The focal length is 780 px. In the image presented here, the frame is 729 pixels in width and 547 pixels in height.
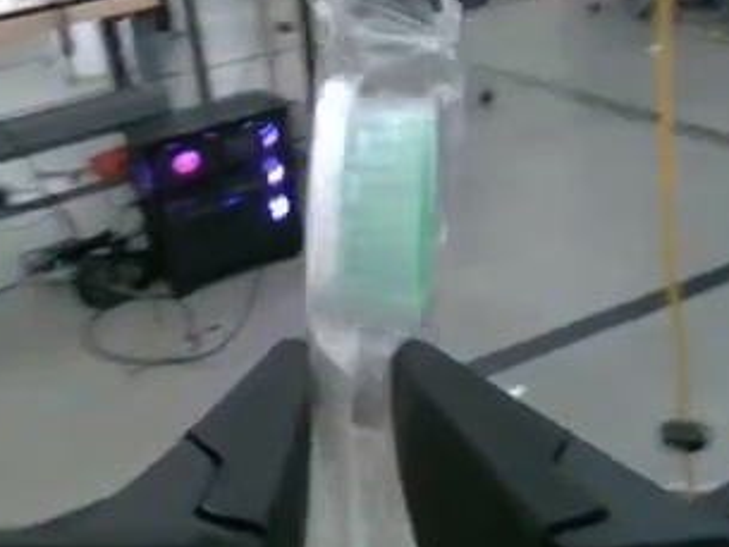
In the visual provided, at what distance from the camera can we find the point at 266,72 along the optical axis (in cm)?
318.0

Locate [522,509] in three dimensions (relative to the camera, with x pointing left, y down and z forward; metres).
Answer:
(-0.012, 0.019, 0.065)

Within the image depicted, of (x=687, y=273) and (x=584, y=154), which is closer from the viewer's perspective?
(x=687, y=273)

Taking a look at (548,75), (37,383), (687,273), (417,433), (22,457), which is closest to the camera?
(417,433)

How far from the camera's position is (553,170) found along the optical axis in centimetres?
275.8

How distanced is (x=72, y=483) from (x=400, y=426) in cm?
166.2

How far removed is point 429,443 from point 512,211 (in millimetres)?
2470

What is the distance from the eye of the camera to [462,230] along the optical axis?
2.422m

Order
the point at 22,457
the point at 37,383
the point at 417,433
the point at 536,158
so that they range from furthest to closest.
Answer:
the point at 536,158 > the point at 37,383 > the point at 22,457 > the point at 417,433

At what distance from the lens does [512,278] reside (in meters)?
2.154

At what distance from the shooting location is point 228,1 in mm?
3082

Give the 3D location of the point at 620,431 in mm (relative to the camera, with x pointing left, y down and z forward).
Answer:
(-497, 308, 1610)

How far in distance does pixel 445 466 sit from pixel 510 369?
1.760 meters

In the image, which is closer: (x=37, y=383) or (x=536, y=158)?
(x=37, y=383)

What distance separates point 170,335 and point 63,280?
1.824ft

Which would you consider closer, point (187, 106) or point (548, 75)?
point (187, 106)

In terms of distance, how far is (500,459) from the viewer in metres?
0.072

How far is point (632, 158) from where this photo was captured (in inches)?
109.18

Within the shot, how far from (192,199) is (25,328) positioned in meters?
0.610

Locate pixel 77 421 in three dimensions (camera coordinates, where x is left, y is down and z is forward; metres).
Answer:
(0.669, 0.345, 1.756)

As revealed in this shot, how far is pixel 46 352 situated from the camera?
2.019 metres

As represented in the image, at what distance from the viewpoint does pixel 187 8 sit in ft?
8.825

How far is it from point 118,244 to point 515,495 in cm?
241.1
